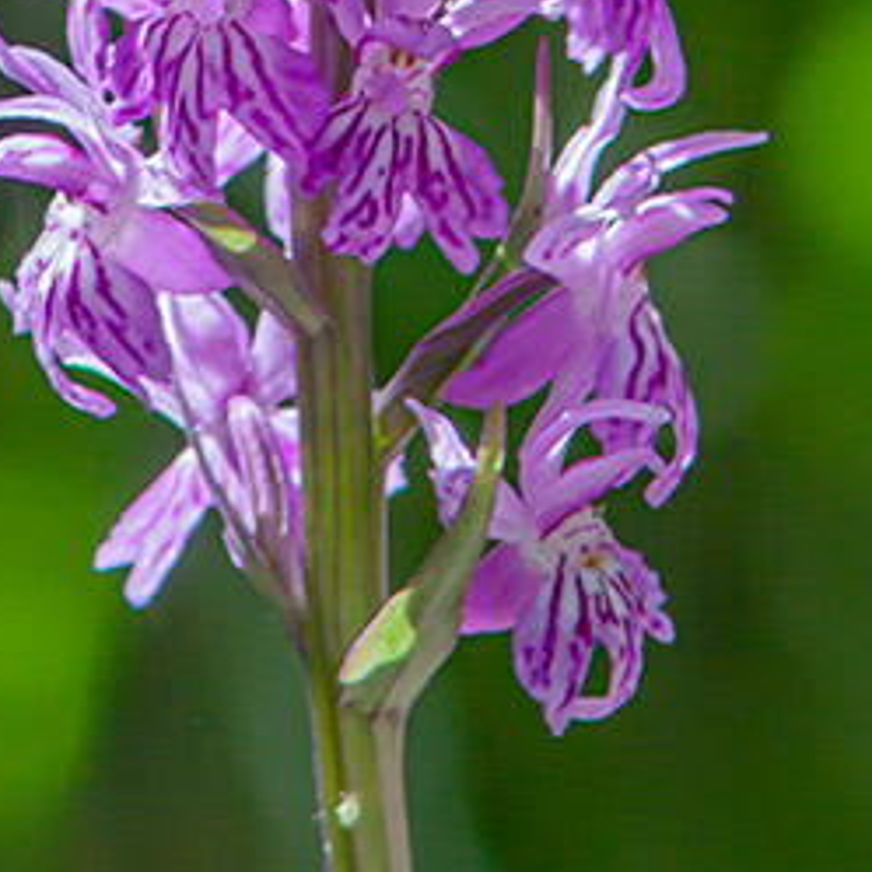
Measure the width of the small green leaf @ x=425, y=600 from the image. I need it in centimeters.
0.3
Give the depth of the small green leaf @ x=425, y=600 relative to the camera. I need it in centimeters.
15.8
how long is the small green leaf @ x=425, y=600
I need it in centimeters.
1.4
